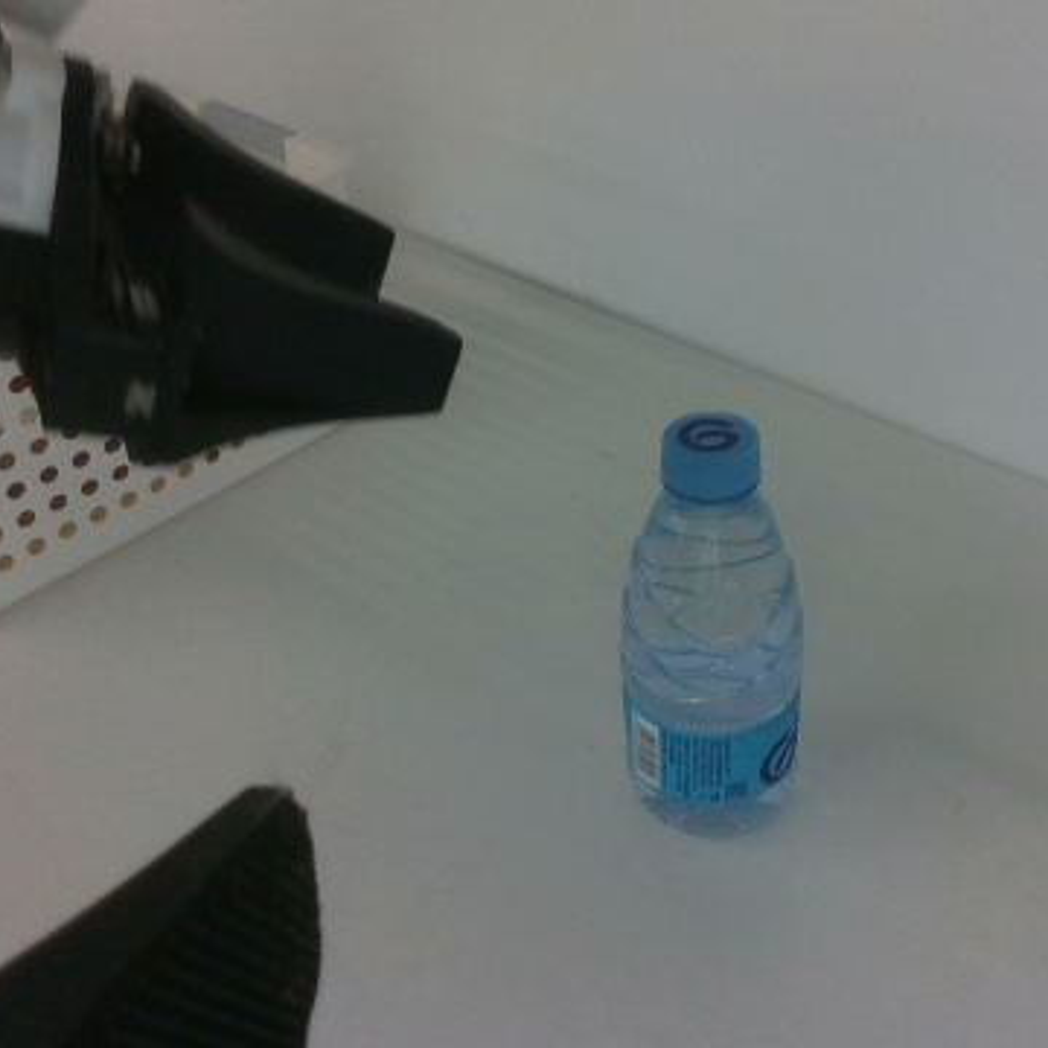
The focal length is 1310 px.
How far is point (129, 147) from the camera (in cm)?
30.1
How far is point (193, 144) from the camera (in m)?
0.325
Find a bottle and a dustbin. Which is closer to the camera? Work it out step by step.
Bottle: pixel (717, 627), depth ~ 43.7 cm
Dustbin: pixel (1, 481), depth ~ 56.0 cm
Comparison: 43.7 < 56.0
Closer to the camera: bottle
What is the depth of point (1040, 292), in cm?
61.3
